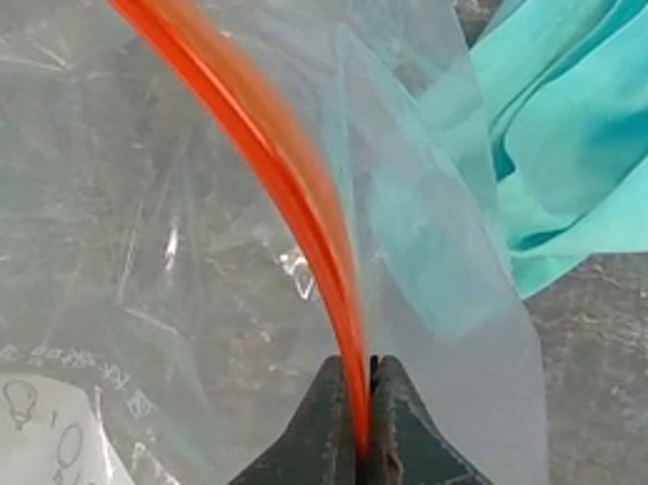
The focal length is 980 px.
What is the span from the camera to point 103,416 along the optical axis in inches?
13.15

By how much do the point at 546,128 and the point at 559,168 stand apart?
1.7 centimetres

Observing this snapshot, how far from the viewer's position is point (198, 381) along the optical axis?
0.340m

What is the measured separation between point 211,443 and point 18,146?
0.392 feet

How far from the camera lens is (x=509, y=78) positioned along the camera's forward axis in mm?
349

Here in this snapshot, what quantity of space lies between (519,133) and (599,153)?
0.032 metres

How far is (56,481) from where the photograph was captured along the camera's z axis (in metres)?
0.332

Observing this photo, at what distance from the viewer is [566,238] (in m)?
0.331

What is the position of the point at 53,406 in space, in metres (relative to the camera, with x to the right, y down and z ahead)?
(-0.090, 0.055, 0.330)

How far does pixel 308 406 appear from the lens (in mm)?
122

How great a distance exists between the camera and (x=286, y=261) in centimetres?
34.5

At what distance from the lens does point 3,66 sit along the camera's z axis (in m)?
0.322

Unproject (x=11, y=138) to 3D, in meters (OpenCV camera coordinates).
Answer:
(-0.101, -0.034, 0.324)

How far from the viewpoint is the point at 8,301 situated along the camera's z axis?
0.326 metres

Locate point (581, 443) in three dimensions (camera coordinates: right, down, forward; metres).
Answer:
(0.101, 0.079, 0.375)
